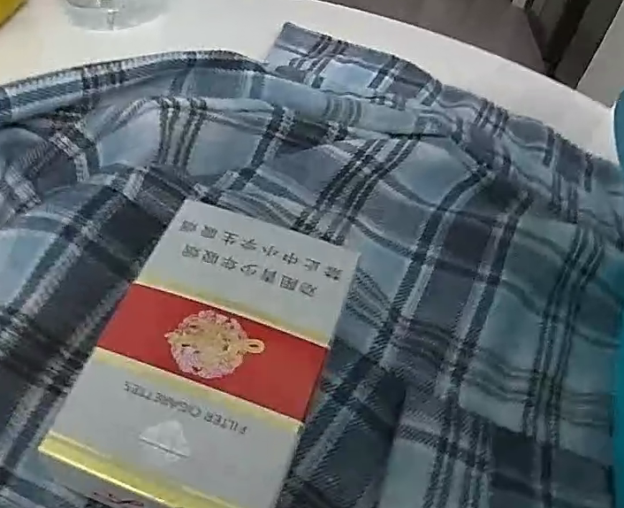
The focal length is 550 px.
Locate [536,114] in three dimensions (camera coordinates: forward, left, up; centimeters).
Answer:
(31.1, -13.9, 9.2)

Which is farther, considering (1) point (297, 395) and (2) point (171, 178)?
(2) point (171, 178)

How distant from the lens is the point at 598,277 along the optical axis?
0.215m

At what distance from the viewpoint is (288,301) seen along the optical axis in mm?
137

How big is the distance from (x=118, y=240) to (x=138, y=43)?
0.168 meters

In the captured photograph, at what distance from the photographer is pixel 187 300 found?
13.1 centimetres

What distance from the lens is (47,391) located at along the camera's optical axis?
5.42 inches

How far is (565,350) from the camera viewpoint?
19.0cm

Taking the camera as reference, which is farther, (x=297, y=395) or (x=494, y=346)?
(x=494, y=346)

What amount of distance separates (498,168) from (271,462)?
186 mm

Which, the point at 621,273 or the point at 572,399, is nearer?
the point at 572,399

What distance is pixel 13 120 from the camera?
0.529ft

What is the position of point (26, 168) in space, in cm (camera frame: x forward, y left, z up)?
(16.7, 9.4, 3.4)

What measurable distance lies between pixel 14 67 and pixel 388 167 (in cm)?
19.9

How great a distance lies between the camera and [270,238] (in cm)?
14.9

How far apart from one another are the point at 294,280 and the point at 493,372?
0.081m

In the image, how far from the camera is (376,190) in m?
0.214

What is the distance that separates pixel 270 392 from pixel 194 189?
0.274 ft

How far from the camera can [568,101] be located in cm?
34.1

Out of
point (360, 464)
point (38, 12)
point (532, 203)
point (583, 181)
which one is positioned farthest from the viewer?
point (38, 12)

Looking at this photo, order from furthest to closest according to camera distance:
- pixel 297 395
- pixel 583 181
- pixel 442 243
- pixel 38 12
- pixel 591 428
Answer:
pixel 38 12 → pixel 583 181 → pixel 442 243 → pixel 591 428 → pixel 297 395

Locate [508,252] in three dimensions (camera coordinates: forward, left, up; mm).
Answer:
(209, -79, 4)

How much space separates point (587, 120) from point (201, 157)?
0.273 m
